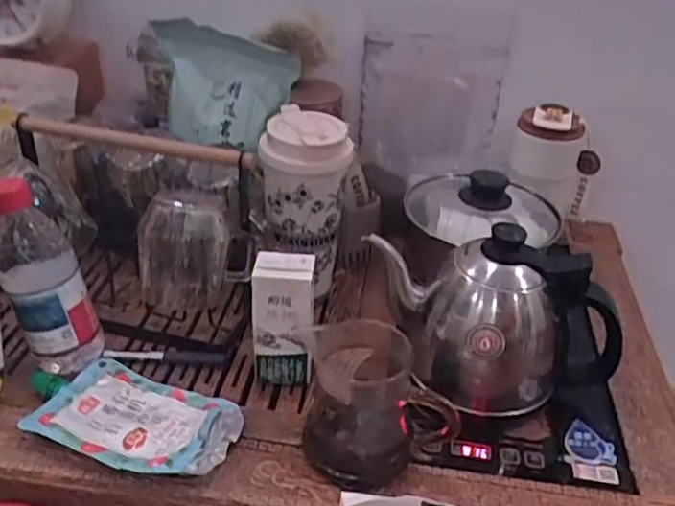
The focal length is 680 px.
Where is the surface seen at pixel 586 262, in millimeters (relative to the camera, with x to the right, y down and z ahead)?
(200, 7, 546)

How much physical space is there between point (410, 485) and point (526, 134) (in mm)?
410

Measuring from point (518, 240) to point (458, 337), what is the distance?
4.11 inches

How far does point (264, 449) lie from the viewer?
0.545 m

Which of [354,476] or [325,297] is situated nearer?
[354,476]

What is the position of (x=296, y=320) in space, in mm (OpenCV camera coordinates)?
(-34, 57, 569)

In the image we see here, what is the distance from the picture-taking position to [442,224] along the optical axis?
72.4 cm

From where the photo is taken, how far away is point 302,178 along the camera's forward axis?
1.971ft

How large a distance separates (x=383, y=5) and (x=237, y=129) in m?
0.196

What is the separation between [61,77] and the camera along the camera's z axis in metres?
0.684

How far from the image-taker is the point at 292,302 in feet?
1.832

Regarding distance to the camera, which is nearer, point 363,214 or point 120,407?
point 120,407

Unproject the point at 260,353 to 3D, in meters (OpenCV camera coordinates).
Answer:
(-0.067, 0.088, 0.592)

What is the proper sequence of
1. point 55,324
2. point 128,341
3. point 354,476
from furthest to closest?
point 128,341 > point 55,324 > point 354,476

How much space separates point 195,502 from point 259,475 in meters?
0.051

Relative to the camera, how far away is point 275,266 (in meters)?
0.551

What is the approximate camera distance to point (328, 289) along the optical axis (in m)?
0.700

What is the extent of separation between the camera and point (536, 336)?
0.585 meters

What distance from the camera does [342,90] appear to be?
75.0 centimetres

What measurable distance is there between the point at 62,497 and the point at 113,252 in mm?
297

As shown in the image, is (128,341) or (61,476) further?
(128,341)

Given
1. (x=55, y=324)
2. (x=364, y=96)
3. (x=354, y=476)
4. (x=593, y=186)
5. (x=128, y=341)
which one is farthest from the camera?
(x=593, y=186)

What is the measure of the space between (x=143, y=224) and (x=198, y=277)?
6.6 cm
